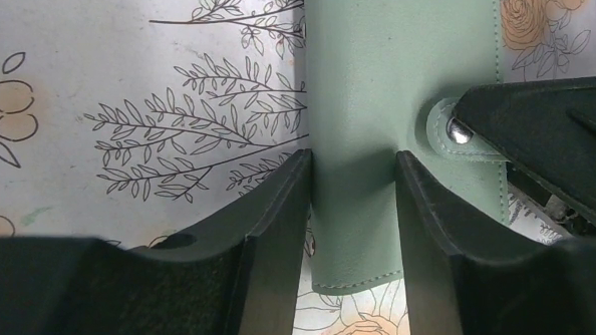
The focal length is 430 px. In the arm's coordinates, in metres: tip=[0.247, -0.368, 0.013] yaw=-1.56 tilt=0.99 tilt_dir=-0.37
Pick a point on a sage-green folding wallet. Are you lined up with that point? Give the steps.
Sage-green folding wallet: pixel (403, 33)
Going straight down, the gripper lands at: (353, 158)
Offset right in the image: about 0.014 m
Offset up in the image: about 0.043 m
Image right, in the arm's axes = (cos(yaw), sin(yaw)) = (cos(-1.56), sin(-1.56)) = (0.011, -1.000)
Image up, in the arm's axes = (-sin(yaw), cos(yaw)) = (1.000, 0.011)
Move = offset right * image right + offset up * image up = 0.014 * (0.011, -1.000) + 0.043 * (1.000, 0.011) = (0.043, -0.014) m
Goal = tip + move = (0.247, -0.368) + (0.043, -0.014) = (0.290, -0.382) m
Distance to move = sqrt(0.043^2 + (-0.014)^2) = 0.045 m
Lined up (within 0.02 m)? 0.045 >= 0.02, so no
